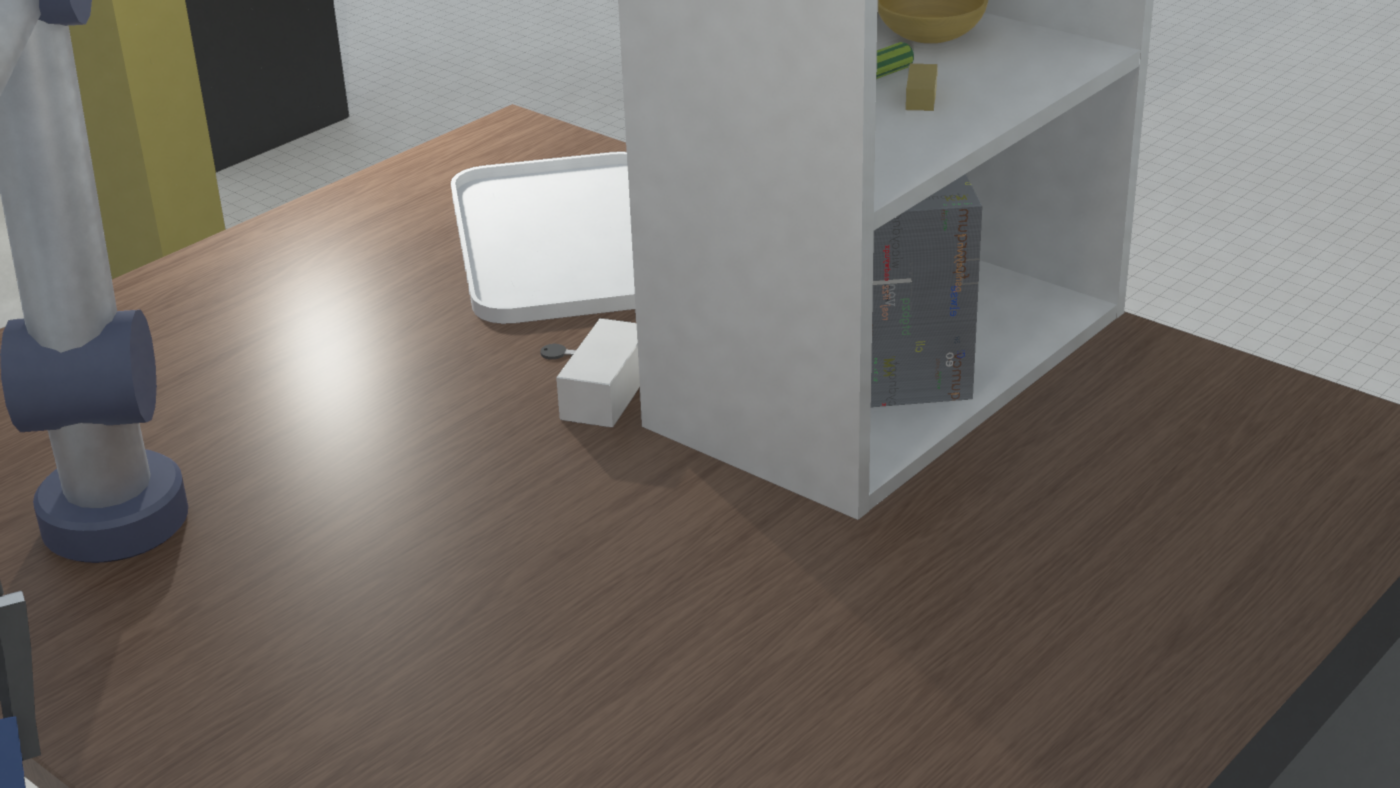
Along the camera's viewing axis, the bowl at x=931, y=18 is 1.49 m out.
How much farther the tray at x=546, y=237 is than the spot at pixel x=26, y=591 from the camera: 0.44 m.
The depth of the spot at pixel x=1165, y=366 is 1.56 m.
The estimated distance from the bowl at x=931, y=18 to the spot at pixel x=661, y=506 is 0.44 m.
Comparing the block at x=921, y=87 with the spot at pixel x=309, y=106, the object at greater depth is the spot at pixel x=309, y=106.
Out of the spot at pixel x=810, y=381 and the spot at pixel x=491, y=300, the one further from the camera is the spot at pixel x=491, y=300.
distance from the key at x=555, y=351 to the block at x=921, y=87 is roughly 0.39 m
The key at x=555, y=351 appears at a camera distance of 1.61 m.
